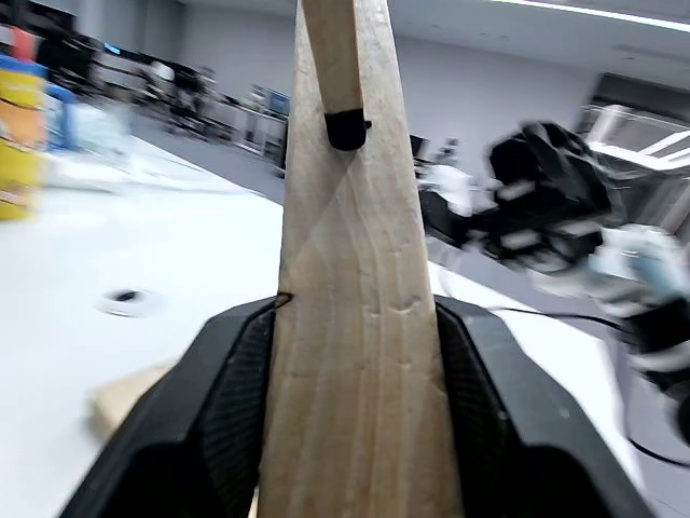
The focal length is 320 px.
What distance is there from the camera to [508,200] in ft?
0.789

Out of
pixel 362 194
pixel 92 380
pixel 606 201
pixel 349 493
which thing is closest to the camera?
pixel 349 493

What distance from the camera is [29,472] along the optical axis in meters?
0.190

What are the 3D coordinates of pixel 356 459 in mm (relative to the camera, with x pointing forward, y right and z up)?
(68, 1, -37)

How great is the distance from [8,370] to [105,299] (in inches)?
4.69

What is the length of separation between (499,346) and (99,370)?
0.324 m

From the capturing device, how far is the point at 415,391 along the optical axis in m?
0.072

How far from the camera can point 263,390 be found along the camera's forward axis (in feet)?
0.245

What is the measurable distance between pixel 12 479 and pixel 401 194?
26.8 centimetres

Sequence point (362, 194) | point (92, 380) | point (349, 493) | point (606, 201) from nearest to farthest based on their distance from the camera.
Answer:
point (349, 493) < point (362, 194) < point (606, 201) < point (92, 380)

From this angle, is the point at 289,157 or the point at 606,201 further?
the point at 606,201

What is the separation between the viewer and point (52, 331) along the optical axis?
0.969 ft

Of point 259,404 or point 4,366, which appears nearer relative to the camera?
point 259,404

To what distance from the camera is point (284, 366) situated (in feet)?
0.247

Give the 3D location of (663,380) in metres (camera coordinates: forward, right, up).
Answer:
(0.287, 0.276, -0.086)

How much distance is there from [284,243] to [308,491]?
57mm

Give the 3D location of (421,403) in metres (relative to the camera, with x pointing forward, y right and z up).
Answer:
(0.071, 0.015, -0.026)

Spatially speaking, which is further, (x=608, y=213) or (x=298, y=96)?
(x=608, y=213)

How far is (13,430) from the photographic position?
0.208 meters

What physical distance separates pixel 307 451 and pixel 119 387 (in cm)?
23.4

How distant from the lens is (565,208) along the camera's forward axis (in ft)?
0.718

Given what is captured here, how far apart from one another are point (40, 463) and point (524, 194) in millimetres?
359

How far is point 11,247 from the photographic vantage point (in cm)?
39.0
